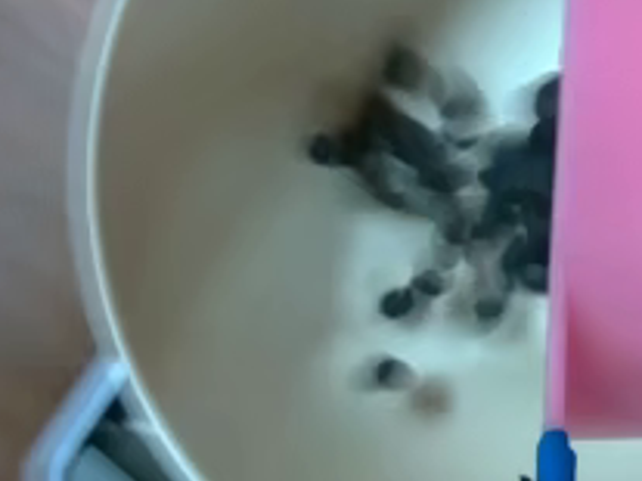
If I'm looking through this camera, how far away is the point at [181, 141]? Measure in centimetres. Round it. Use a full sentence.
Looking through the camera, the point at [181, 141] is about 21 cm away.
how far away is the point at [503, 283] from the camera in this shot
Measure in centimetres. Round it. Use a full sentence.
The depth of the point at [503, 283] is 23 cm.
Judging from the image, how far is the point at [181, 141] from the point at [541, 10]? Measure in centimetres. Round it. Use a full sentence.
The vector from the point at [181, 141] to the point at [541, 10] has a length of 8 cm.
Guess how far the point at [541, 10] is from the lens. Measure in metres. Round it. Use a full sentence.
In this image, the depth of the point at [541, 10] is roughly 0.22 m.
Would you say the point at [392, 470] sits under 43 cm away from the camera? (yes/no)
yes
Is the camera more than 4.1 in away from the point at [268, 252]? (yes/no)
yes
